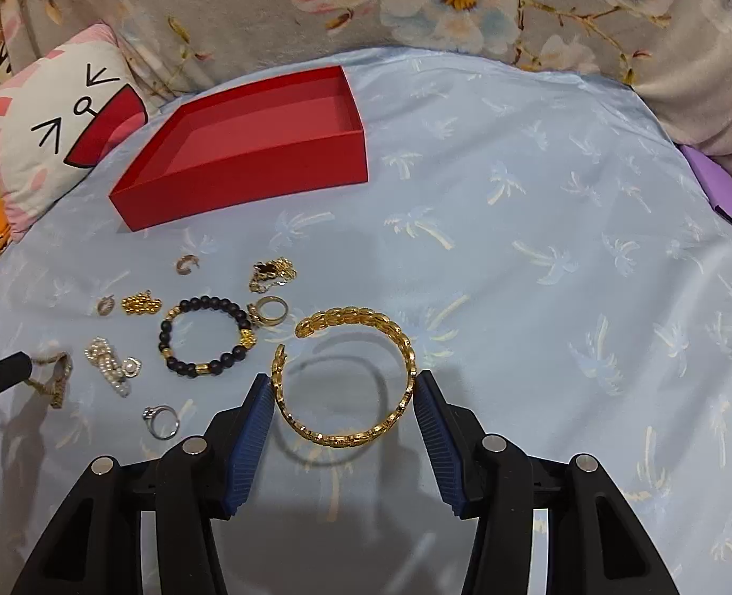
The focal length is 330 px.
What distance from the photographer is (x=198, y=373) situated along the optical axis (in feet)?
0.544

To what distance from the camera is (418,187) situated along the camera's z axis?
259 mm

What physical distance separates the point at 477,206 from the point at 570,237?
0.259 feet

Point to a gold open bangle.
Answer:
(346, 376)

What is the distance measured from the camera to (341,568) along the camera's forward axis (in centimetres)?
10.5

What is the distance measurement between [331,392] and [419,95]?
376 mm

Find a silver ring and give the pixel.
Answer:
(162, 422)

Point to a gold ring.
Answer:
[271, 310]

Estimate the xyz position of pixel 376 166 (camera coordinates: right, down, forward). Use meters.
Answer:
(0.011, -0.120, 0.285)

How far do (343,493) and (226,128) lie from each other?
0.445 meters

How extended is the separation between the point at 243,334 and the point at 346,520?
0.375 ft

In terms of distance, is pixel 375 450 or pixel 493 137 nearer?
pixel 375 450

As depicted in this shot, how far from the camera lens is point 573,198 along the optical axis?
0.242 meters

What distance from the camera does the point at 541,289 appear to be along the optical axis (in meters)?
0.188

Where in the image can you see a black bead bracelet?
[205, 337]

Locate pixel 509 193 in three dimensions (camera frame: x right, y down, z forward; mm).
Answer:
(121, -87, 248)

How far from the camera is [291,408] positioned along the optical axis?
0.155 m

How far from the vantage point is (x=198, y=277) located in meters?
0.215

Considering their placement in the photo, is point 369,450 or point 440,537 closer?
point 440,537

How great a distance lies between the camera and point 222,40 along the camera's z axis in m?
0.406

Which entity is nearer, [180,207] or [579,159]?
[180,207]
